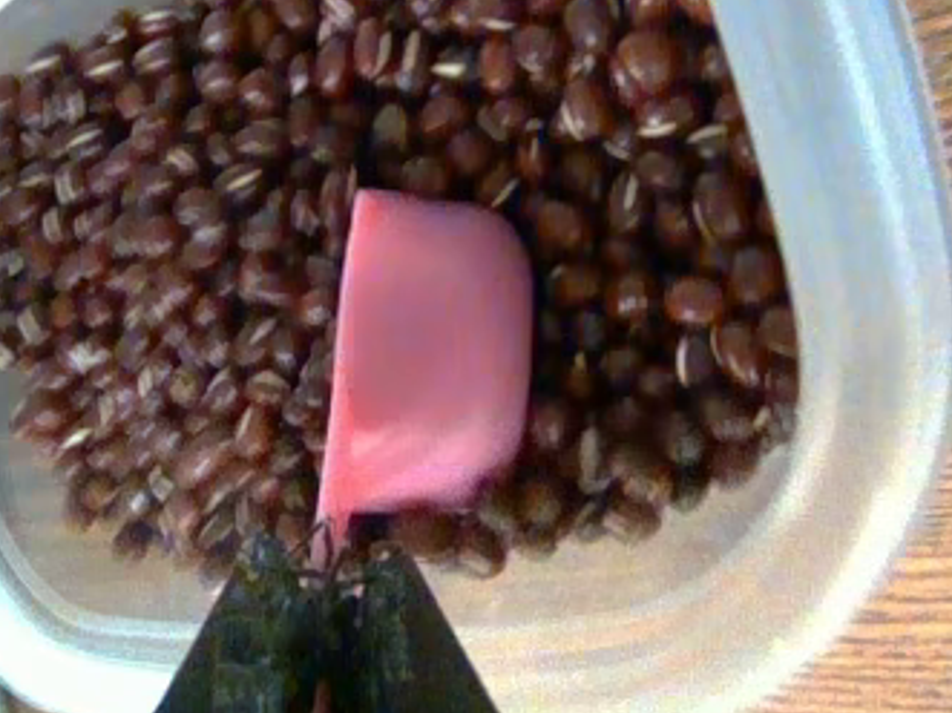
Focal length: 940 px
**For the fingers to point straight at the pink scoop, how much horizontal and vertical travel is needed (cm)?**
Shift it 1.0 centimeters right and 1.9 centimeters up.

**Along the gripper's forward direction, how far do the fingertips have left to the pink scoop (cm)?**
Still 2.0 centimeters.

